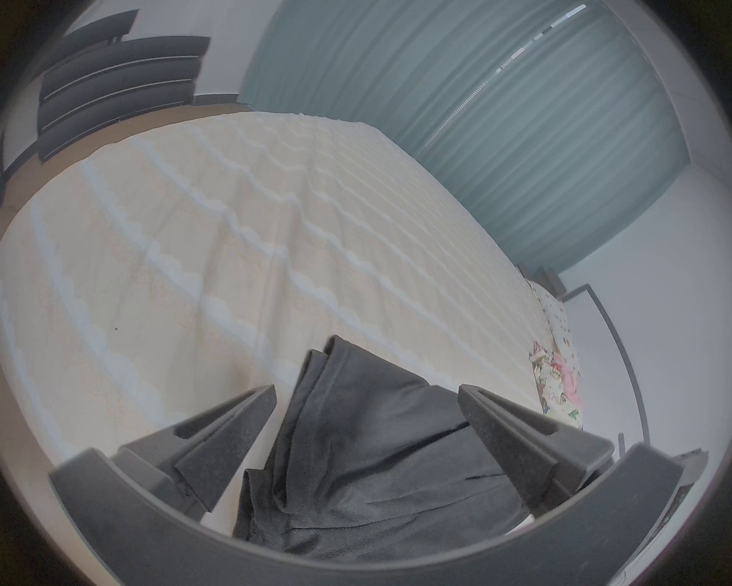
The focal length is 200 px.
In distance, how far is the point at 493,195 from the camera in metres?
1.233

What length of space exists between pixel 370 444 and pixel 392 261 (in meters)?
0.224

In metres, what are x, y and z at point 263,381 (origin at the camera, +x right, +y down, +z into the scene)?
(-0.067, 0.059, 0.117)

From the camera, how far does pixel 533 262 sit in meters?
1.479

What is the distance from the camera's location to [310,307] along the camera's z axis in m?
0.168

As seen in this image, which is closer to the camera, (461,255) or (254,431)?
(254,431)

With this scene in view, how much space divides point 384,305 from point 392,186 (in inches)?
14.60

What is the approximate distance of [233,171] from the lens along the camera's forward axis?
0.188 metres

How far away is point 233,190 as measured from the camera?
0.177 m

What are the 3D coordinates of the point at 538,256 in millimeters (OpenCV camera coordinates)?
(1587, -332, 1424)

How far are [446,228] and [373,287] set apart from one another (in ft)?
1.422

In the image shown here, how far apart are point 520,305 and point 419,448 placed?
82.9cm

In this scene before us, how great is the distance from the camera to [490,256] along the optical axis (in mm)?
765

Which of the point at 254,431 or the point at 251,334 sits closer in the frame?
the point at 254,431

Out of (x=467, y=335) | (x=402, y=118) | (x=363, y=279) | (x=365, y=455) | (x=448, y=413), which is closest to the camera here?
(x=365, y=455)

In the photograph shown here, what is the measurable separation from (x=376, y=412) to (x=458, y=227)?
70.3cm

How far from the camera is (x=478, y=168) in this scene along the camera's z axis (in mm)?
1150

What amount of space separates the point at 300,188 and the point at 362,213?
4.14 inches

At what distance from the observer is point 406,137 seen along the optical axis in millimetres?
1153

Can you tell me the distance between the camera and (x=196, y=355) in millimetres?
100

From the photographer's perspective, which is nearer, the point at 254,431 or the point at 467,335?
the point at 254,431

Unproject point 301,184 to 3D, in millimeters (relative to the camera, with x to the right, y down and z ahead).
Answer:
(-88, -151, 247)

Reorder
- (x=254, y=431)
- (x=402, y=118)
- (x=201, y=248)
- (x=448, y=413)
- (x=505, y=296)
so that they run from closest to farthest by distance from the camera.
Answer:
(x=254, y=431), (x=201, y=248), (x=448, y=413), (x=505, y=296), (x=402, y=118)
